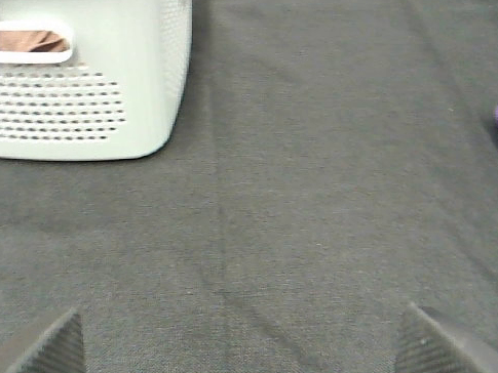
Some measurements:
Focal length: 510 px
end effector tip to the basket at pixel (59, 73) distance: 0.363 m.
